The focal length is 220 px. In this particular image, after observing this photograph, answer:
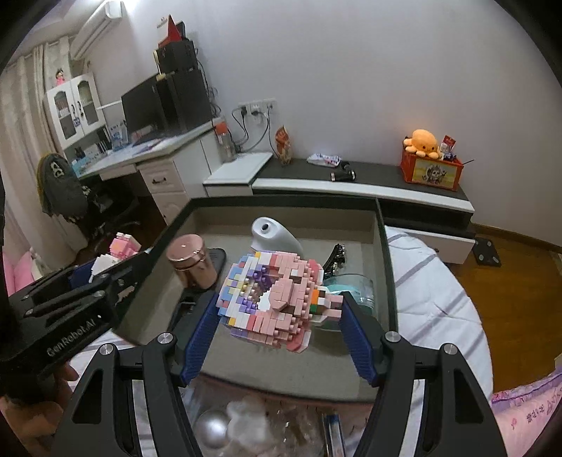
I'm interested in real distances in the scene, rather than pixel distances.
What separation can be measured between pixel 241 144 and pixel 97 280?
1.411 meters

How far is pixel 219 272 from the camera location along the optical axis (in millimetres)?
270

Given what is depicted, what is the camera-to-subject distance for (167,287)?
0.268 metres

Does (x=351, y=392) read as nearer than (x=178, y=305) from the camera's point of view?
Yes

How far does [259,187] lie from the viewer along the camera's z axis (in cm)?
109.1

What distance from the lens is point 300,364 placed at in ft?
0.588

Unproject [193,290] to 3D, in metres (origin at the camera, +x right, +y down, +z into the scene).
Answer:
(-0.100, 0.060, 0.244)

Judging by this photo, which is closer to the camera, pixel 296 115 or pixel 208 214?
pixel 208 214

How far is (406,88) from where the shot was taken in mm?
779

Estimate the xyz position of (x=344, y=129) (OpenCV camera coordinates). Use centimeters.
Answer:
(38.6, -63.6, 108.5)

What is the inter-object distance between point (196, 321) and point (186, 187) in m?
1.117

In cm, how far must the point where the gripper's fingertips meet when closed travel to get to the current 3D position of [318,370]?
10.0

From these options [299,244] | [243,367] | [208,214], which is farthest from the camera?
[208,214]

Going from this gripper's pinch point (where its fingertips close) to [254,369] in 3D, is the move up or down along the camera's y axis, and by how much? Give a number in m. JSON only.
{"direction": "down", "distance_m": 0.086}

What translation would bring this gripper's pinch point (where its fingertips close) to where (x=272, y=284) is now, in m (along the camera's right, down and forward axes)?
(-0.003, -0.015, -0.026)

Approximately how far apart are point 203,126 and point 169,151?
317mm

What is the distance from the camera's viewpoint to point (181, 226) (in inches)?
12.09

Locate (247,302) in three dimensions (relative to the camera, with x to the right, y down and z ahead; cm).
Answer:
(-1.5, 3.0, 10.4)

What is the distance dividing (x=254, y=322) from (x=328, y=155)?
1299 mm

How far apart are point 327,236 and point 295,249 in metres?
0.061

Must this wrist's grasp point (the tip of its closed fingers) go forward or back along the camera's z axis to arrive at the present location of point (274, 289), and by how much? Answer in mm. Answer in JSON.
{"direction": "back", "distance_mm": 28}

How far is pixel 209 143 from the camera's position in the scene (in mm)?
1165

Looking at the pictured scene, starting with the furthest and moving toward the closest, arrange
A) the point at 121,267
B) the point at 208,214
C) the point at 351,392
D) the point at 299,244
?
the point at 208,214 → the point at 299,244 → the point at 351,392 → the point at 121,267

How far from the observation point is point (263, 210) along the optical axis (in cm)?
31.1

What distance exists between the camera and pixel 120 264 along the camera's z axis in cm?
11.9

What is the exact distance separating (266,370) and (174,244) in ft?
0.550
